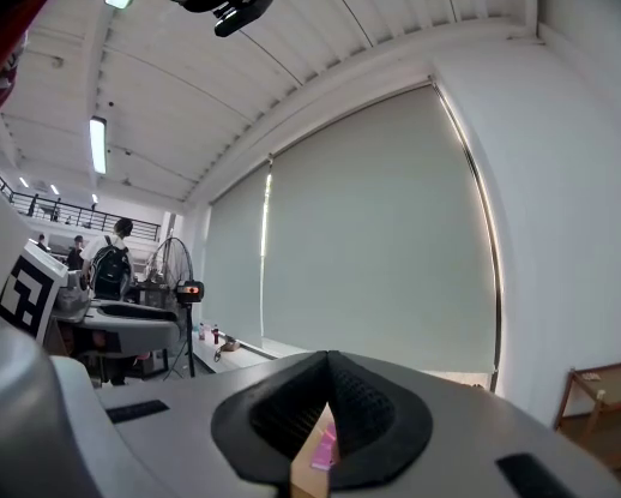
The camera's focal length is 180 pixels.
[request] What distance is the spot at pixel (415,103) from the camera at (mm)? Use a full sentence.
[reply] In camera coordinates, the spot at pixel (415,103) has a depth of 1037 millimeters.
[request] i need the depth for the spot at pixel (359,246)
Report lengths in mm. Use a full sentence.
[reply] From where the picture was taken, the spot at pixel (359,246) is about 1139 millimeters away.
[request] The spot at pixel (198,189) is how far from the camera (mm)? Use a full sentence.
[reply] The spot at pixel (198,189) appears at a camera distance of 2975 millimeters.
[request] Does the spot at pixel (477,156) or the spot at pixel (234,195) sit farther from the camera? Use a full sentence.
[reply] From the camera's viewpoint, the farther of the spot at pixel (477,156) and the spot at pixel (234,195) is the spot at pixel (234,195).
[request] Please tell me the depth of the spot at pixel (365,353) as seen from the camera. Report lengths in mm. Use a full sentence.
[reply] Seen from the camera, the spot at pixel (365,353) lies at a depth of 972 millimeters.
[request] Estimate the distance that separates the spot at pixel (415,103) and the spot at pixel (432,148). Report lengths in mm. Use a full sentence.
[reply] Measured in 3D, the distance from the spot at pixel (415,103) to the spot at pixel (432,148) is 472 millimeters.
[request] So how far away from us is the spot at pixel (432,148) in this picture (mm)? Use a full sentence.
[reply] The picture puts the spot at pixel (432,148) at a depth of 927 millimeters.
